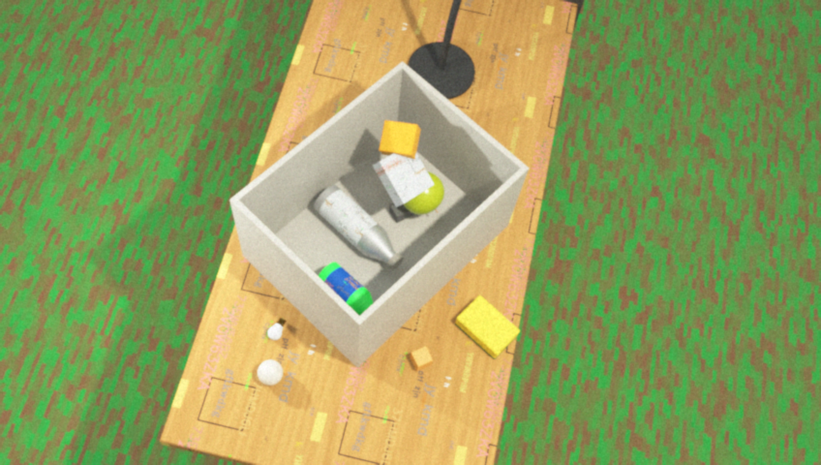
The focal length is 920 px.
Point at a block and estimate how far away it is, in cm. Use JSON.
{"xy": [400, 139], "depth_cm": 158.5}
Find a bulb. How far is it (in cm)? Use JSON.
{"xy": [277, 329], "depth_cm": 160.4}
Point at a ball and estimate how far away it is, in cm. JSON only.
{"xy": [270, 372], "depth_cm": 155.0}
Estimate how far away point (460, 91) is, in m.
1.86
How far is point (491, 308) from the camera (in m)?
1.64
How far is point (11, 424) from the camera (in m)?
2.12
